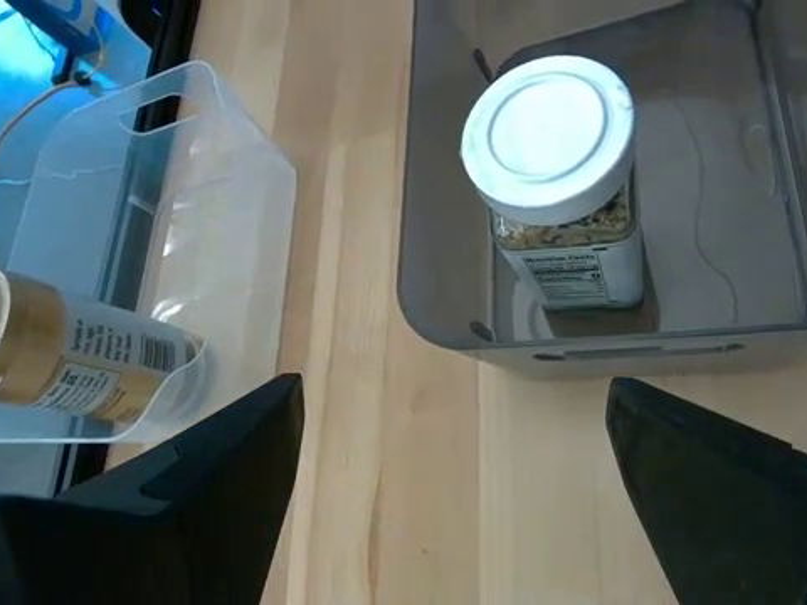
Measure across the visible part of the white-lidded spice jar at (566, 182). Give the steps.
True size: about 4.1 cm
Edges: (476, 188), (632, 179)
Apparent size = sqrt((632 - 476)^2 + (188 - 179)^2) = 156 px
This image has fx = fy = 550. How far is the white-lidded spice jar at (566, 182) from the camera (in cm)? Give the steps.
Depth = focal length * true size / apparent size = 550 * 4.1 / 156 = 14.5 cm
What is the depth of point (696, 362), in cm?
18.4
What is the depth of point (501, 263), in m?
0.256
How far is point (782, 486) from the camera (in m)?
0.063
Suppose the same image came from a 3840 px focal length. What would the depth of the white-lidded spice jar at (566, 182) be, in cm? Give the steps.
Depth = focal length * true size / apparent size = 3840 * 4.1 / 156 = 100.9 cm
